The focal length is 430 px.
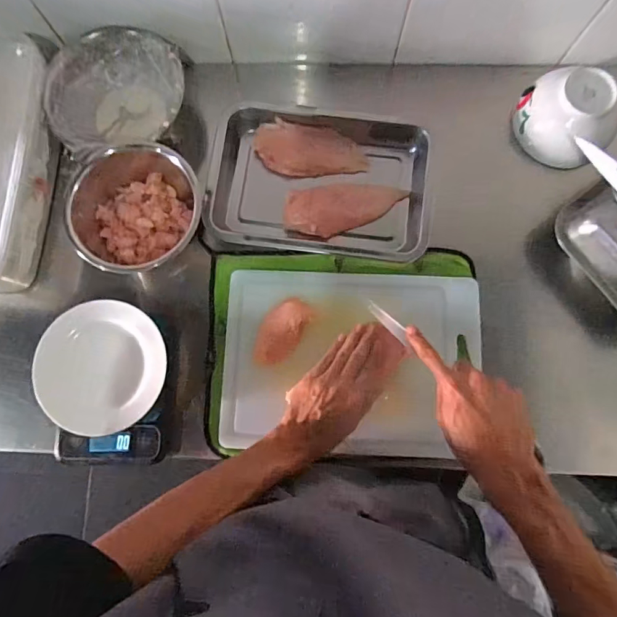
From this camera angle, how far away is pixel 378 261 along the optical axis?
0.61m

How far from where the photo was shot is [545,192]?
69.8cm

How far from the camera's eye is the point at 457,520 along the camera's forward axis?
1.577 ft

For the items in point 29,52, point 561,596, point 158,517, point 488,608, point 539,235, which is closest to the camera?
point 488,608

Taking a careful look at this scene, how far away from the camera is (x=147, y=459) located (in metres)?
0.56

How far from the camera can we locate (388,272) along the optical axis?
0.61 metres

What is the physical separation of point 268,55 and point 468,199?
44.1 cm

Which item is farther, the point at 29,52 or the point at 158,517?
the point at 29,52

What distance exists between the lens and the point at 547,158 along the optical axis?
65.1 centimetres

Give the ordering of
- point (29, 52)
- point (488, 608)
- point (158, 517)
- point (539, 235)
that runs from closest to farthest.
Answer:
point (488, 608) → point (158, 517) → point (29, 52) → point (539, 235)

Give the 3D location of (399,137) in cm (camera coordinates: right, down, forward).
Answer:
(13.3, -25.1, 63.0)

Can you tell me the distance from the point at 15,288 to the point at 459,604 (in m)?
0.63

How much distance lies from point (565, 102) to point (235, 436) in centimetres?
64.4

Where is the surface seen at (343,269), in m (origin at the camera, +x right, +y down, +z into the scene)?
(0.050, -0.057, 0.620)

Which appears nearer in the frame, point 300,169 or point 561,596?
point 561,596

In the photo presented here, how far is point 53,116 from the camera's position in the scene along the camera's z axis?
1.936 ft

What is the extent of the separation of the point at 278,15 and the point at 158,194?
1.232 feet

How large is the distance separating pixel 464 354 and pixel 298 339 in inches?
8.85

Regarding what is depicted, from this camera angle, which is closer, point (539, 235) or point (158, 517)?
point (158, 517)

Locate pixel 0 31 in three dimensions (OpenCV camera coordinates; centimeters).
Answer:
(-40.4, -36.2, 55.4)

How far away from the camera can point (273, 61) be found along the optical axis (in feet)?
2.45

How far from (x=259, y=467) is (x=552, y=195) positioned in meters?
0.61

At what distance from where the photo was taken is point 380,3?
0.72m
